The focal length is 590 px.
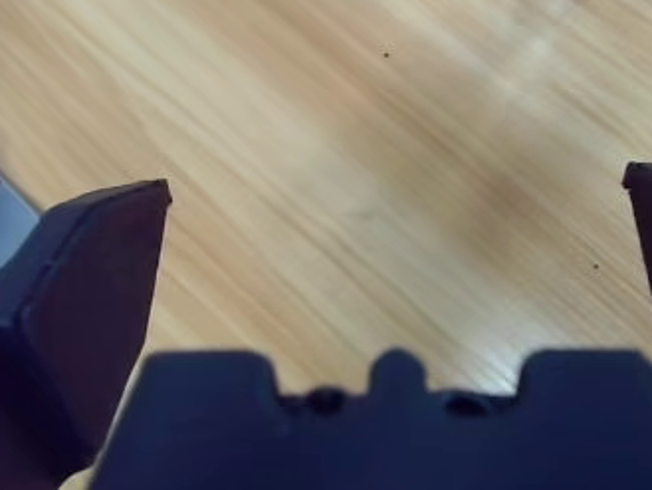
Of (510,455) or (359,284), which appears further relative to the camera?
(359,284)

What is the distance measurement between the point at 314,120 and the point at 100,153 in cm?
12.5

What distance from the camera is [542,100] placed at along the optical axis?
30.3 cm

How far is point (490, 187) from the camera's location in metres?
0.303

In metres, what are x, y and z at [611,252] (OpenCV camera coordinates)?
(0.145, 0.004, 0.287)

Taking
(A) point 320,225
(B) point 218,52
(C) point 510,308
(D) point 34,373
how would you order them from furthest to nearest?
(B) point 218,52, (A) point 320,225, (C) point 510,308, (D) point 34,373

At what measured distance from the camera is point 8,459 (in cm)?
8.2

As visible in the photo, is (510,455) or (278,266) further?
(278,266)

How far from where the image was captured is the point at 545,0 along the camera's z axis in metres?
0.308

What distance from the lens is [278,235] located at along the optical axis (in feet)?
1.062

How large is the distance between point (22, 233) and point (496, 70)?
0.275m

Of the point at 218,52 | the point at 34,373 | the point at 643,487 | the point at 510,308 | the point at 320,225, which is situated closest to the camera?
the point at 643,487

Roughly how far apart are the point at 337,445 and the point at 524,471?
16 mm

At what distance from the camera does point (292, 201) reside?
32.4cm

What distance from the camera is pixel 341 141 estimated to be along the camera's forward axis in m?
0.323

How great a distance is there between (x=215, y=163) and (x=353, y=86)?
0.291 ft

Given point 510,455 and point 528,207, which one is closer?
point 510,455

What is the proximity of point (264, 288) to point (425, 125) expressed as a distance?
0.123 metres

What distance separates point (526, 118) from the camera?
0.995 feet

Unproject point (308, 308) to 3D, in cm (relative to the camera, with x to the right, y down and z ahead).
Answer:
(-0.9, 3.3, 31.6)

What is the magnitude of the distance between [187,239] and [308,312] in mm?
79

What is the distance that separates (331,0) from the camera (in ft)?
1.095

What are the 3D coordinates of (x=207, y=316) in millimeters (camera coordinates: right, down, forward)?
(-63, 38, 326)
